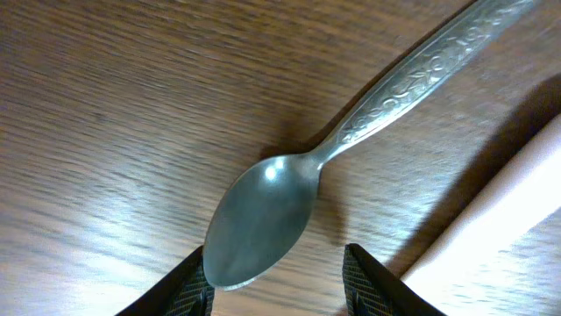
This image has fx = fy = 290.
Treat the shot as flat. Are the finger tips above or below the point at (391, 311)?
above
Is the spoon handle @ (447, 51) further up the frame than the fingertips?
yes
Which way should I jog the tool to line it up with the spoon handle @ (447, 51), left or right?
right
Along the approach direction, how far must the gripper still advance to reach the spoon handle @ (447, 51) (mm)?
7 mm
